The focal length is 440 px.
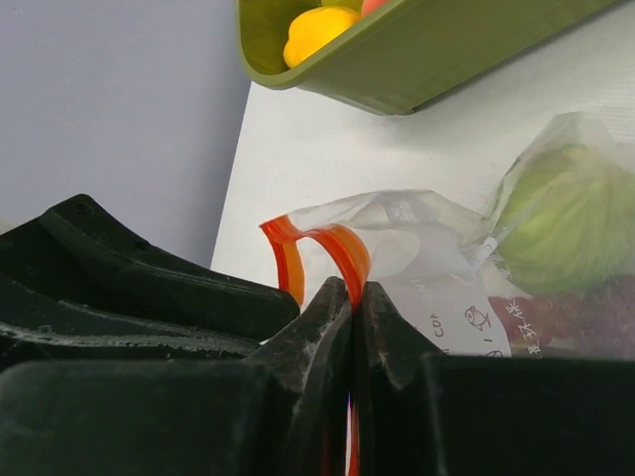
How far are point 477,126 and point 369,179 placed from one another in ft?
0.44

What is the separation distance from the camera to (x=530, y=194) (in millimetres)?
301

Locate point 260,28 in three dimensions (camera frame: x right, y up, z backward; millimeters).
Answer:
(-53, 198, -421)

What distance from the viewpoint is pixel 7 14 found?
1.712 ft

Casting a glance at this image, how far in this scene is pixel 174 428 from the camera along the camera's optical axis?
0.03 m

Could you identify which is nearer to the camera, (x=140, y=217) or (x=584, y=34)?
(x=584, y=34)

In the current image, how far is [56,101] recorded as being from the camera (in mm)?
566

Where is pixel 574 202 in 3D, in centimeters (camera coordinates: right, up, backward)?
(17.5, 2.4, -28.4)

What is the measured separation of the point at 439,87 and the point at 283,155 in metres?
0.27

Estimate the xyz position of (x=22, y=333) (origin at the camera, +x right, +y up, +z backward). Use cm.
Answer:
(-10.0, -3.3, -16.1)

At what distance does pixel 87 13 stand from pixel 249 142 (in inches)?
9.83

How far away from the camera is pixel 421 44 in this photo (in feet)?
1.08

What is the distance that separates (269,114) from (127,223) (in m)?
0.25

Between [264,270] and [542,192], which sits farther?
[264,270]

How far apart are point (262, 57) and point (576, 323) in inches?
13.35

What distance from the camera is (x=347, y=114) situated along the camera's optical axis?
0.53 meters

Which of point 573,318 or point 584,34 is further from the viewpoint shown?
point 584,34

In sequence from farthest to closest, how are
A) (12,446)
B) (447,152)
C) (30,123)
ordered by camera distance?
1. (30,123)
2. (447,152)
3. (12,446)

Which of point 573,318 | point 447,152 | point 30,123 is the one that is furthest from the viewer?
point 30,123

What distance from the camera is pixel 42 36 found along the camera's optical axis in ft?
1.78

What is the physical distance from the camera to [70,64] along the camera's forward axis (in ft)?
1.86

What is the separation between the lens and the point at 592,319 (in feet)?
0.95

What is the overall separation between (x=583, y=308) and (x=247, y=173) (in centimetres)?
49.7
